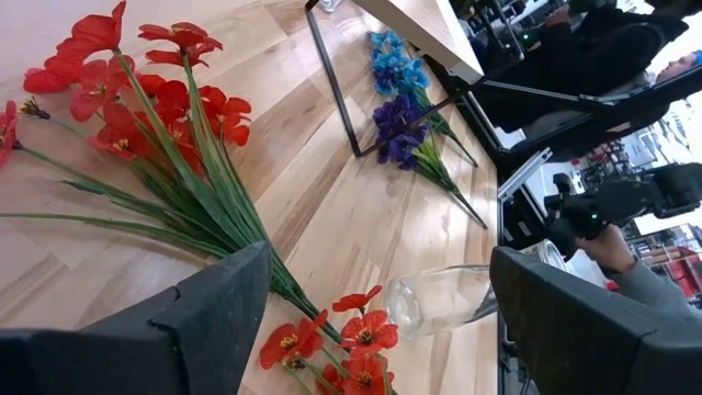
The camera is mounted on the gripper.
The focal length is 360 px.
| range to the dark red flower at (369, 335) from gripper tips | 4.2 in. |
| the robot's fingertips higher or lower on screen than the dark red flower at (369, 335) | Higher. |
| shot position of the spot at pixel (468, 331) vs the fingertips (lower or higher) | Lower. |
